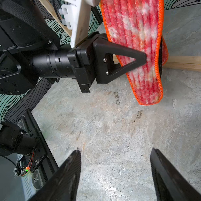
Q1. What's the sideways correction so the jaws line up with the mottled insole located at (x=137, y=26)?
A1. right 3.0 centimeters

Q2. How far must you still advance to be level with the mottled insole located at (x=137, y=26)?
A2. 11.1 centimeters

